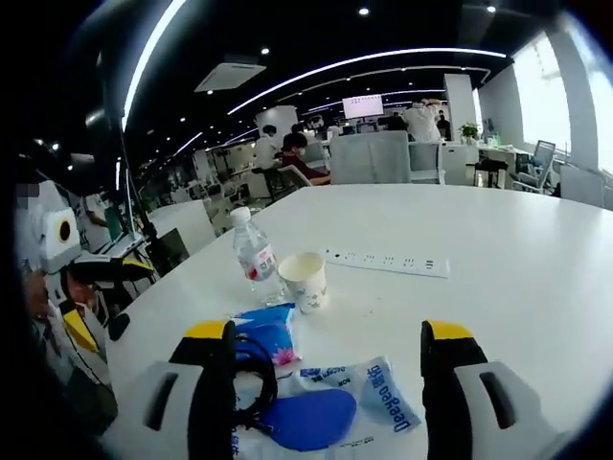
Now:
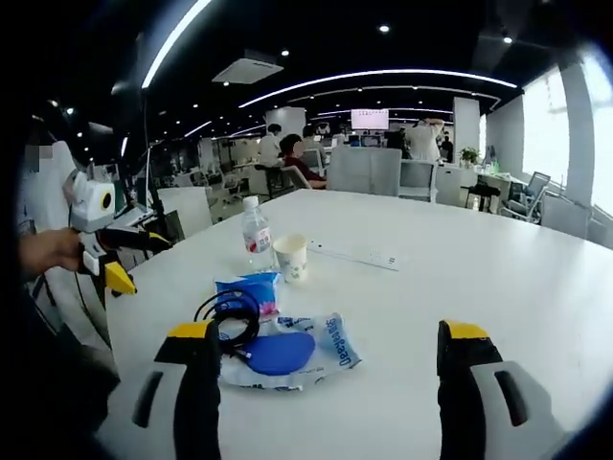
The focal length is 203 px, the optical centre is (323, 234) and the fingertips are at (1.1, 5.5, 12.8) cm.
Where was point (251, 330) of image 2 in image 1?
[267, 392]
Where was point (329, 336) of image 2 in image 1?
[374, 392]
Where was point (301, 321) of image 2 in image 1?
[332, 373]
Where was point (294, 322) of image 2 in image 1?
[323, 375]
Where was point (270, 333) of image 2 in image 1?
[294, 393]
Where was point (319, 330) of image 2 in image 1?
[359, 383]
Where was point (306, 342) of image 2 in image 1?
[343, 402]
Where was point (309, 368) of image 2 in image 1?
[354, 439]
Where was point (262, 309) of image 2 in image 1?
[278, 358]
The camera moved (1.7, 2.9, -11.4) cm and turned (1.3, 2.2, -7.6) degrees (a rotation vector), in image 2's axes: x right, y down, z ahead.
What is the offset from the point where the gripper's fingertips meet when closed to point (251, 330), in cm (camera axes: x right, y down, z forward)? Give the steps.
In image 1: (267, 392)
Lens distortion: too large to triangulate
Depth by eye ≈ 29.0 cm
Right of the camera ≈ -11.7 cm
Down from the camera ≈ 15.7 cm
From the fingertips = (right, down, depth) - fingertips = (-11.7, 15.7, 29.0) - (1.1, 5.5, 12.8) = (-12.8, 10.2, 16.2) cm
If I closed now, would that point be between the fingertips? no
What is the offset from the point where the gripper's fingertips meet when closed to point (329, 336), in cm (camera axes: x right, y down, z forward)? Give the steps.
In image 1: (374, 392)
Lens distortion: too large to triangulate
Depth by eye ≈ 28.2 cm
Right of the camera ≈ 0.9 cm
Down from the camera ≈ 15.7 cm
From the fingertips = (right, down, depth) - fingertips = (0.9, 15.7, 28.2) - (1.1, 5.5, 12.8) = (-0.2, 10.2, 15.4) cm
If I closed now, would that point be between the fingertips? no
